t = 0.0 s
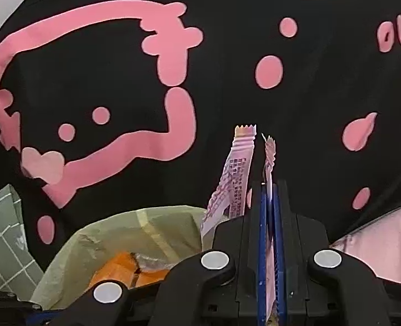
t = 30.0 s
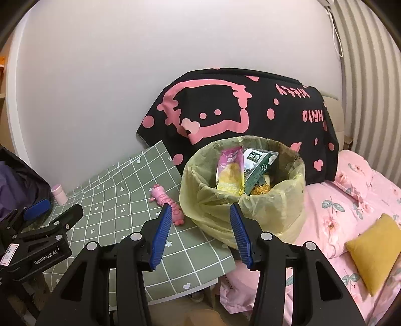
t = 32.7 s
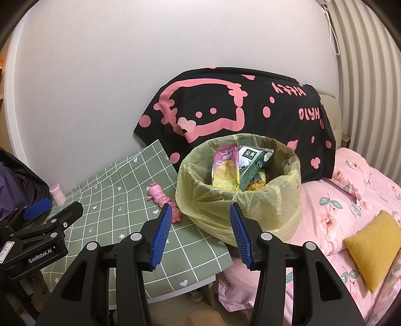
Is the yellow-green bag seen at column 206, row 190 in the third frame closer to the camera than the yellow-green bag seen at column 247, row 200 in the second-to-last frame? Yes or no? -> No.
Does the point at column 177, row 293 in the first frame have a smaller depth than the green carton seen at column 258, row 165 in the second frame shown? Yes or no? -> Yes.
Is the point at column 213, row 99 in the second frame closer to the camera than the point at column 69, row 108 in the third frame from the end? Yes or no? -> No.
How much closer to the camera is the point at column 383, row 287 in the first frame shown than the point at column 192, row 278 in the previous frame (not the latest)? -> 0.159 m.
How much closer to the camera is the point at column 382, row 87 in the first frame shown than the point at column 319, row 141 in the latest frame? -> 0.191 m.
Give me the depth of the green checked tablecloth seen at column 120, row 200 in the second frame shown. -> Roughly 0.409 m.
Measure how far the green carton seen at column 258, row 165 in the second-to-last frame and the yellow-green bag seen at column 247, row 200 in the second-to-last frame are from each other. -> Roughly 0.125 m.
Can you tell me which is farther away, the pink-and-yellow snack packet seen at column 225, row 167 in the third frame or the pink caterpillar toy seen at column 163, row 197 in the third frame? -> The pink caterpillar toy.
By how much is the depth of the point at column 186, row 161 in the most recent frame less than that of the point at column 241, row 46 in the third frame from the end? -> 0.096 m.
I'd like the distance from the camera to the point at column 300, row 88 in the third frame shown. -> Roughly 0.631 m.
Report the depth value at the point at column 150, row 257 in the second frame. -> Roughly 0.066 m.
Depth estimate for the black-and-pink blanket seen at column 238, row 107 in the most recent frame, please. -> Roughly 0.454 m.
